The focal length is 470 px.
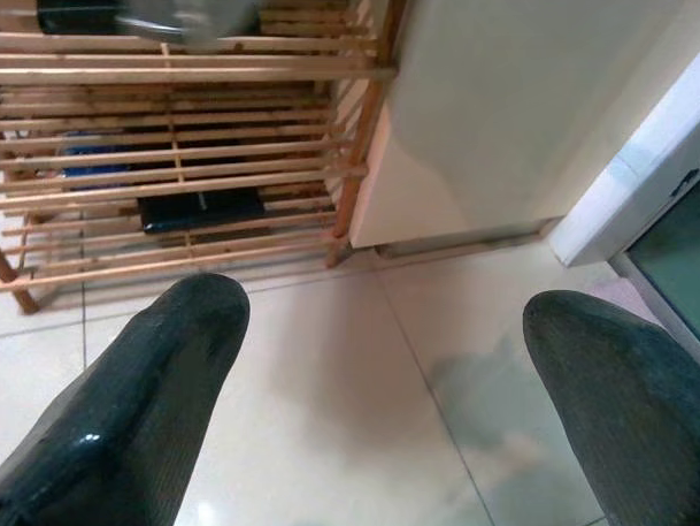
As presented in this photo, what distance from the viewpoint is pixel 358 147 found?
2.412ft

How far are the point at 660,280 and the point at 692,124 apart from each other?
418mm

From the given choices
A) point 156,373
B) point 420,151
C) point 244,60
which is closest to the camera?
point 156,373

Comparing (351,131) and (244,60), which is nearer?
(244,60)

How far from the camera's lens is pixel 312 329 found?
2.825ft

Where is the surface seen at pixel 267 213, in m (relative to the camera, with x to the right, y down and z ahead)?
(-0.166, -0.100, 0.934)

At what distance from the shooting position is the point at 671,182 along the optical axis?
91.6cm

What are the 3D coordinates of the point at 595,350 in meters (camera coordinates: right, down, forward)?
(0.040, 0.014, 0.076)

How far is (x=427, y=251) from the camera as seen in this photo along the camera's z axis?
1022 millimetres

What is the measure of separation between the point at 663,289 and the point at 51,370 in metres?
1.250

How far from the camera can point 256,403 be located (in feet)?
2.519

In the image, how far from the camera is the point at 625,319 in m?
0.076

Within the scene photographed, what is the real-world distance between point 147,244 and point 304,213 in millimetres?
310

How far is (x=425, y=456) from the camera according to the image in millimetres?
774

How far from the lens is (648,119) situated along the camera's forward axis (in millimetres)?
840

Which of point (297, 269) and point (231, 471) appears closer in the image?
point (231, 471)

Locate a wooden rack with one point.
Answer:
(175, 157)

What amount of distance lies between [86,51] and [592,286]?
1.046 m
